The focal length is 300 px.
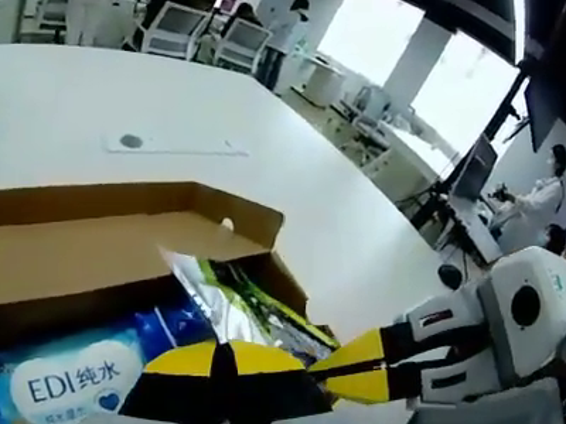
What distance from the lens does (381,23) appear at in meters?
4.53

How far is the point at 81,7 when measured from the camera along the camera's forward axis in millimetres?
1671

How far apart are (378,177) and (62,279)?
282.1 centimetres

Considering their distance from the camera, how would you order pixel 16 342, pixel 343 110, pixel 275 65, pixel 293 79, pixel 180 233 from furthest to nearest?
pixel 343 110 → pixel 293 79 → pixel 275 65 → pixel 180 233 → pixel 16 342

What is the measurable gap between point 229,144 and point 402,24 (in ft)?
17.70

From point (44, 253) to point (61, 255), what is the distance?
1.7 centimetres

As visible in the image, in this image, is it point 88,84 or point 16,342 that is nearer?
point 16,342

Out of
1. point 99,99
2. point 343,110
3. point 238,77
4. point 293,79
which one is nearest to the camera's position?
point 99,99

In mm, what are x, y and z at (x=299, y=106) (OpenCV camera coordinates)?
(292, -1620, 4454)

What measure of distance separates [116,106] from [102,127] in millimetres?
100

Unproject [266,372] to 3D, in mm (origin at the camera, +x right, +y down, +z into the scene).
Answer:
(-3, 49, 83)

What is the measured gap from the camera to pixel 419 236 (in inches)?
31.35

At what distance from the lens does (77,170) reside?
343 mm

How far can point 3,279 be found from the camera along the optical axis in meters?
0.14

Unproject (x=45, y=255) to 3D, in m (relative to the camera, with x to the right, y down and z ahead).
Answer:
(-0.191, 0.037, 0.187)

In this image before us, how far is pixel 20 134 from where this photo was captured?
320mm

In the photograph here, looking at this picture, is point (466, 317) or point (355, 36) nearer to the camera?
point (466, 317)

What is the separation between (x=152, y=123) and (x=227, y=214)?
1.043 ft

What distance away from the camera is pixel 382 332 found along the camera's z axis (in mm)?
169

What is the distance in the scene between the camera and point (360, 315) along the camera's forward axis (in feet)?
1.40

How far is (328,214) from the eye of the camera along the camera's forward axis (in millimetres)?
605

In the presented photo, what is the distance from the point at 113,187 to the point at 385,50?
5.57 m
